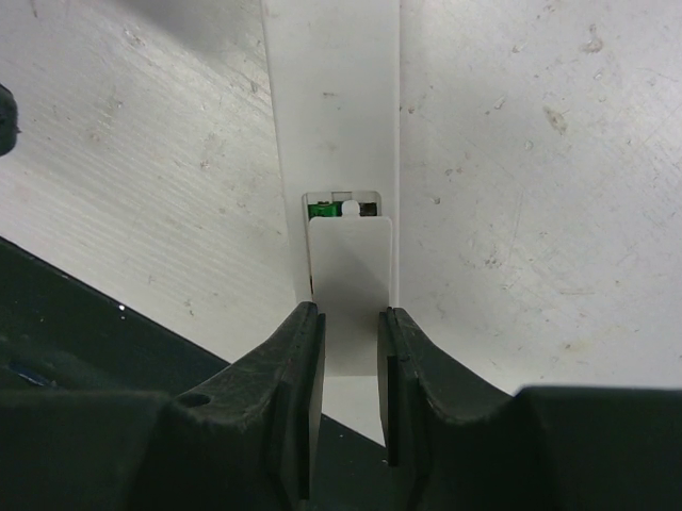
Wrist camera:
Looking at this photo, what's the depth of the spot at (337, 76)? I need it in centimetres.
About 12.2 cm.

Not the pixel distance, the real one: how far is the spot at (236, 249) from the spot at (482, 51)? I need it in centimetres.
About 10.8 cm.

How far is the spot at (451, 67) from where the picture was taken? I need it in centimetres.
About 13.9 cm.

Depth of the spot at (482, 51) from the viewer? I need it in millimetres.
About 136 mm.

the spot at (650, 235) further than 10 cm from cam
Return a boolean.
True

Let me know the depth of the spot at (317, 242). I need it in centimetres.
About 13.6 cm.

